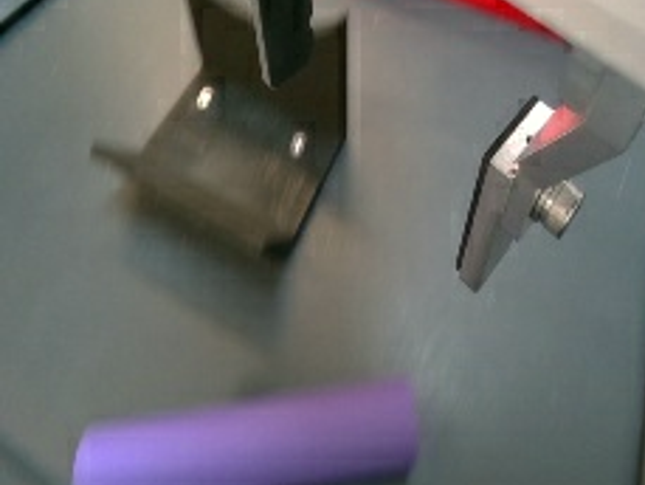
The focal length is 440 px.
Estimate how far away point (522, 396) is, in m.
0.23
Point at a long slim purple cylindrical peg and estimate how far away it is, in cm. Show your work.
Pixel: (147, 469)
Endpoints: (73, 479), (418, 425)
Apparent size = sqrt((418 - 73)^2 + (479 - 425)^2) = 349 px
True size: about 15.0 cm
Distance = focal length * true size / apparent size = 440 * 15.0 / 349 = 18.9 cm
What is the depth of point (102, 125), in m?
0.31
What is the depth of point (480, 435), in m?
0.23
